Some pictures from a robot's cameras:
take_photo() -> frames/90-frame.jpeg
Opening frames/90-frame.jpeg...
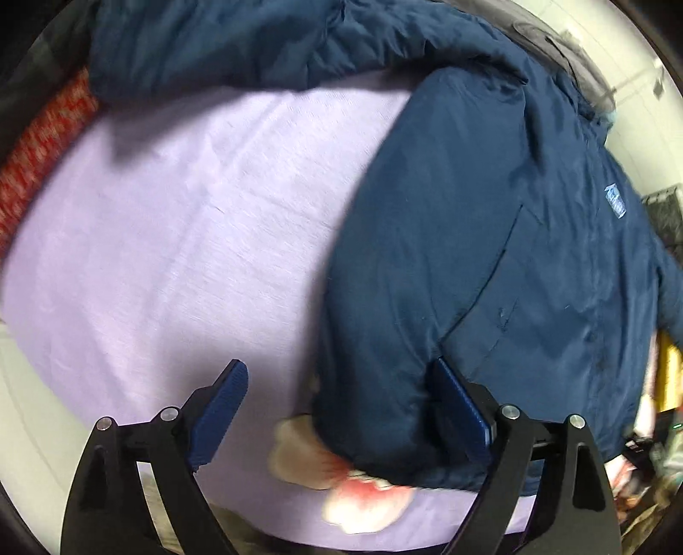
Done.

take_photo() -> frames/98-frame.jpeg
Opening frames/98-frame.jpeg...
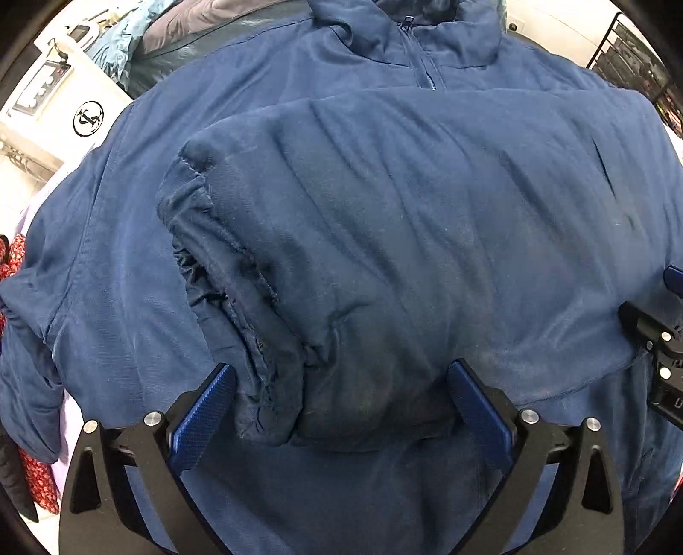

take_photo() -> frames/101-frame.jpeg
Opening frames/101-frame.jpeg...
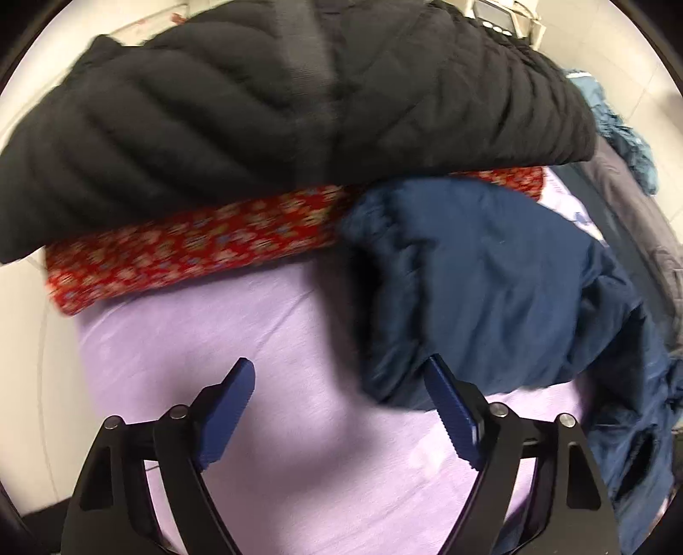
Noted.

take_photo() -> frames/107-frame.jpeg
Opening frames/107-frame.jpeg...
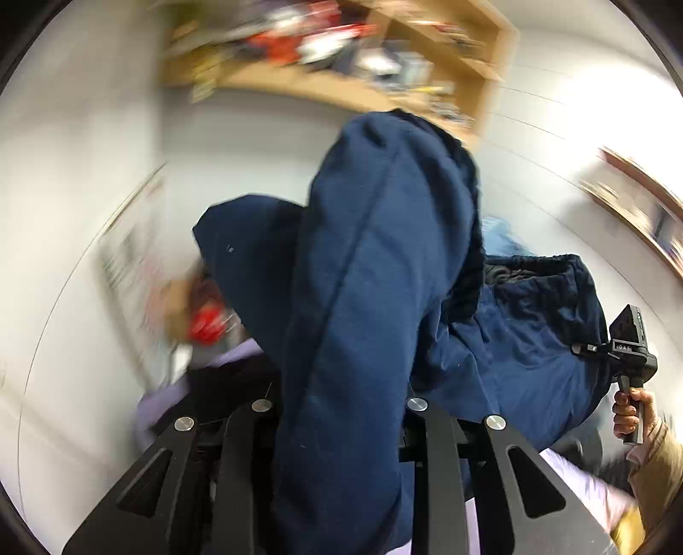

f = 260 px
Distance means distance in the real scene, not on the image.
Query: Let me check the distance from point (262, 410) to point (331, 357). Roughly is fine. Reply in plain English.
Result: Just about 3 centimetres.
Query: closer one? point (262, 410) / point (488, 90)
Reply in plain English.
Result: Point (262, 410) is nearer the lens.
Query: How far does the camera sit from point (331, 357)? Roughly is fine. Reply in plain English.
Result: Its depth is about 7 centimetres.
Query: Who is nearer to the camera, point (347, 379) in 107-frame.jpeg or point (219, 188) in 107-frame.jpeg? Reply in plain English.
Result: Point (347, 379) in 107-frame.jpeg is nearer the lens.
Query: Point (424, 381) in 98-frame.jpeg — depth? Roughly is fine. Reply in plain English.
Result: Depth: 11 centimetres.
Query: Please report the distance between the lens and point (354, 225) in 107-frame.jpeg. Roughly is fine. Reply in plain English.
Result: Looks like 8 centimetres.
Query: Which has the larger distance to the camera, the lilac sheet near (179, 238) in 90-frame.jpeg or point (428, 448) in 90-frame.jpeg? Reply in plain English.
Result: It would be the lilac sheet near (179, 238) in 90-frame.jpeg.
